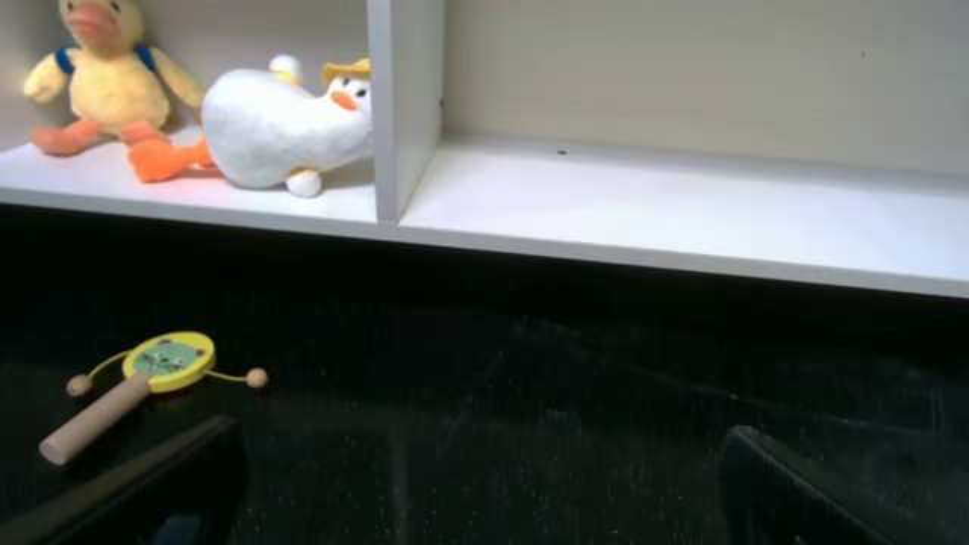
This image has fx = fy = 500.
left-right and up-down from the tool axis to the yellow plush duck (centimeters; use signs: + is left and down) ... [+29.5, -3.1]
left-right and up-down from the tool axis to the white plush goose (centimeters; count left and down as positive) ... [+13.0, -0.6]
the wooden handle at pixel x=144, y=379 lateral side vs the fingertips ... left
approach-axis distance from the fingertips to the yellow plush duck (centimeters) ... 32.5
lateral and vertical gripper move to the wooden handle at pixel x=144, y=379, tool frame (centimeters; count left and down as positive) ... [+20.4, +11.8]
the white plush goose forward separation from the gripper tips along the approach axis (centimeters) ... 25.1
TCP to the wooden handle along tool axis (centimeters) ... 15.2
